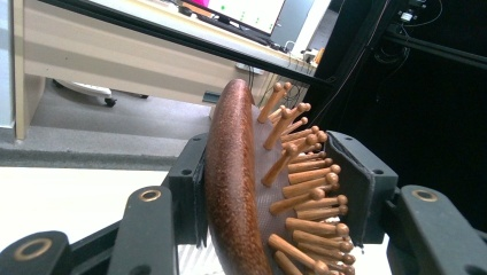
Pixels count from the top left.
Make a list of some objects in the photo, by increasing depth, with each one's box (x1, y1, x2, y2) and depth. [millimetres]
wooden desk: [14, 0, 314, 139]; 1110 mm
black keyboard: [198, 15, 269, 46]; 1463 mm
white office chair: [53, 79, 116, 108]; 1519 mm

